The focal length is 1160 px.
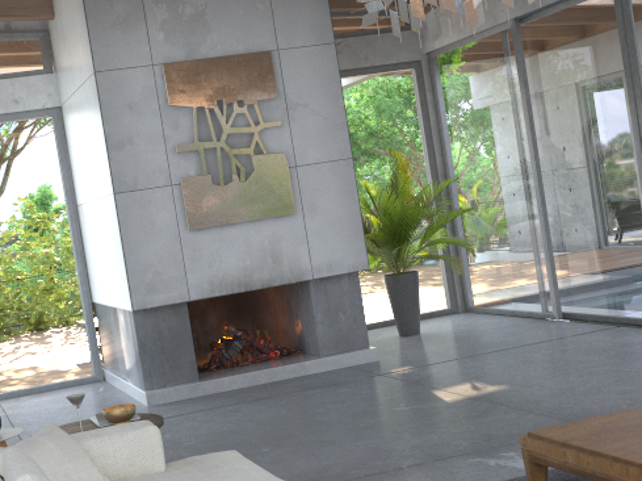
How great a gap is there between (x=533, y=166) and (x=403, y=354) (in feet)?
7.04

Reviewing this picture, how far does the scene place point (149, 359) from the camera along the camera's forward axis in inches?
367

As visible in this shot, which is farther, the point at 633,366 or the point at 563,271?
the point at 563,271

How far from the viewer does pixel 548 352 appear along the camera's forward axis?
9010 millimetres

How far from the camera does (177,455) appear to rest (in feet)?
23.4

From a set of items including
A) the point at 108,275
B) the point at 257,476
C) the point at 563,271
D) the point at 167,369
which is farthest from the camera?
the point at 563,271

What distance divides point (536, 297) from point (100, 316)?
409 cm

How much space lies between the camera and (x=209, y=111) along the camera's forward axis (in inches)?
368

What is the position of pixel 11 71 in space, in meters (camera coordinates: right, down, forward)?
(-2.96, -1.62, 10.94)

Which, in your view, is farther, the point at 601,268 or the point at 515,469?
the point at 601,268

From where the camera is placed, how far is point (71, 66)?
1008 centimetres

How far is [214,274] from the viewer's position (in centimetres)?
938

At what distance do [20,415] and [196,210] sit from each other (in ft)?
7.64

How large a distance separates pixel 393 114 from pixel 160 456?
740 cm

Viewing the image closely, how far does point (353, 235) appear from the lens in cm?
979

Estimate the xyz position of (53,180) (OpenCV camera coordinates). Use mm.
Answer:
(-2580, -577, 11055)

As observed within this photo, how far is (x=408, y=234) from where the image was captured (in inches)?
432

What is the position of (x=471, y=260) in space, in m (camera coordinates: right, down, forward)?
(1.54, 0.21, 12.14)

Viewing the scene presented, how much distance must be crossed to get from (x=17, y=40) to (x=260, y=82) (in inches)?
114

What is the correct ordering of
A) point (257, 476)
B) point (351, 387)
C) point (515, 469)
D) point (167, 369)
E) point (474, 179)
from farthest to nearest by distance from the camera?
point (474, 179) → point (167, 369) → point (351, 387) → point (515, 469) → point (257, 476)

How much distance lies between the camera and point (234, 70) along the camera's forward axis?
30.9 feet

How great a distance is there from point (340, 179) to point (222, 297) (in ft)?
7.80

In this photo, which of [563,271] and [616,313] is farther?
[563,271]
